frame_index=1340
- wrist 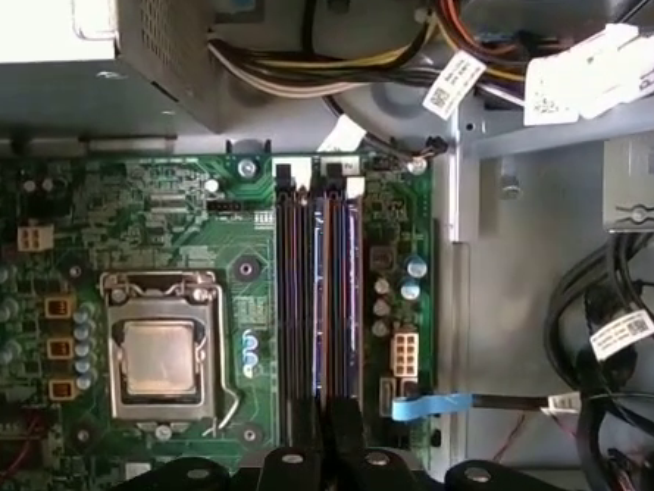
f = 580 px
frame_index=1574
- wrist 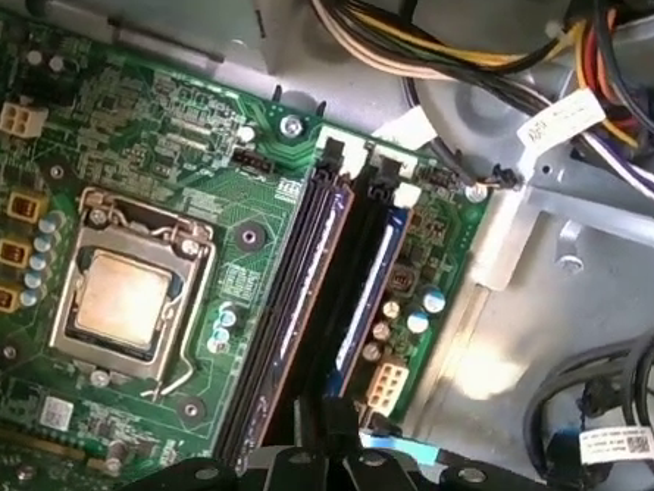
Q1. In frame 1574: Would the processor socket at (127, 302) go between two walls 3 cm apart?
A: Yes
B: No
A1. B

